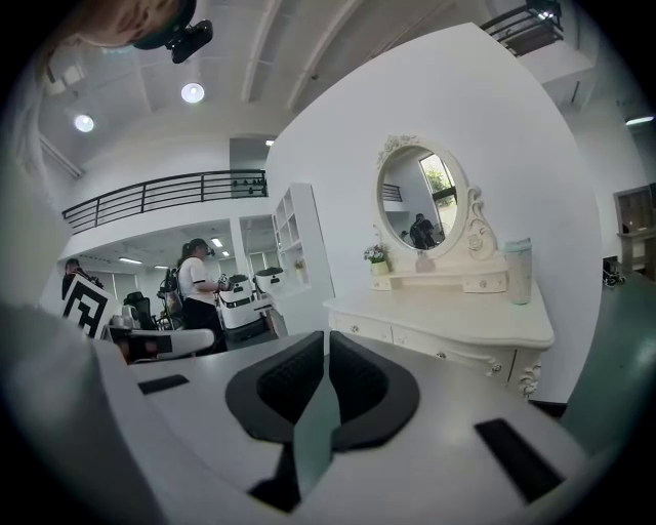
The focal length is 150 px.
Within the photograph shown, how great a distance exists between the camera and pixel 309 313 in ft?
4.856

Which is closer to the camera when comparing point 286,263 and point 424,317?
point 424,317

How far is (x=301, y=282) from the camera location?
206.6cm

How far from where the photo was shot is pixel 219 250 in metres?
3.232

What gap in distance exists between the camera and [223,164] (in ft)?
10.117

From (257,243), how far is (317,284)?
2417 mm

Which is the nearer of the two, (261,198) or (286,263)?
(286,263)

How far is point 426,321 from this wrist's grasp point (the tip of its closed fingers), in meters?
0.473

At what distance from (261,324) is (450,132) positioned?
121.15 inches

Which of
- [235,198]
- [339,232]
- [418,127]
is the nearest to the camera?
[418,127]

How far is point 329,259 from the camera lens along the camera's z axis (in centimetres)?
159.8

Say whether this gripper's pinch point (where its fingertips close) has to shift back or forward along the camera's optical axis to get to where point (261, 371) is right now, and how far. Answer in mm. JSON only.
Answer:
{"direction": "back", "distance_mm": 49}

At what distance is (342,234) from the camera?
4.382 feet

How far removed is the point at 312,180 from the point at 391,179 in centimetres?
101.0

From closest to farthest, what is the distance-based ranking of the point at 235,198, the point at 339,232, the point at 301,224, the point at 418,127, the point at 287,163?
1. the point at 418,127
2. the point at 339,232
3. the point at 301,224
4. the point at 287,163
5. the point at 235,198

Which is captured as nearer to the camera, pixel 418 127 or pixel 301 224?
pixel 418 127

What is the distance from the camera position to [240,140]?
11.106ft

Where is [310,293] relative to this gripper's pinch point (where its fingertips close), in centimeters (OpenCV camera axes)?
(-18.3, 30.4, 139.7)

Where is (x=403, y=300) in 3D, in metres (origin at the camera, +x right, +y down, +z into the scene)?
(0.333, 0.195, 0.647)

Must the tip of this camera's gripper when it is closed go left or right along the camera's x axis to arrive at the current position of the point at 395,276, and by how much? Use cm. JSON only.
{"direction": "right", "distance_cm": 35.8}

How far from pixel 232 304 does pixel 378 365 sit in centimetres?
273.1

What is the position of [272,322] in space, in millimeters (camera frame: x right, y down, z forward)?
(-868, 987, 2185)

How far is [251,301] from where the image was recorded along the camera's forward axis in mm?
2379

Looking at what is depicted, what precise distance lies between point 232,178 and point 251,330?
3.351 metres

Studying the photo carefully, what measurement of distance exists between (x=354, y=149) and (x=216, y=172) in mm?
3638

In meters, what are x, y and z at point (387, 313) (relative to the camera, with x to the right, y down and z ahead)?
(0.228, 0.216, 0.564)

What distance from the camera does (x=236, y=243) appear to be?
116.24 inches
